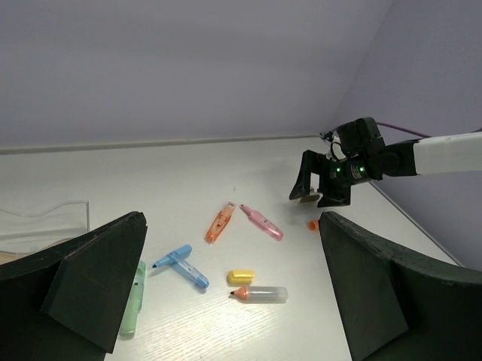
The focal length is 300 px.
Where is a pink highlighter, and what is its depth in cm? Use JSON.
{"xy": [254, 216], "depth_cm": 64.3}
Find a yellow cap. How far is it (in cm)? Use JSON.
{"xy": [236, 276], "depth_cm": 50.8}
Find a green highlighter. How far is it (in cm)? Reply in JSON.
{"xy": [134, 302], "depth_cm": 44.1}
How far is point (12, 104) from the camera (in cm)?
57.8
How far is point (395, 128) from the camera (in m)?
0.870
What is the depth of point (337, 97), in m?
1.014
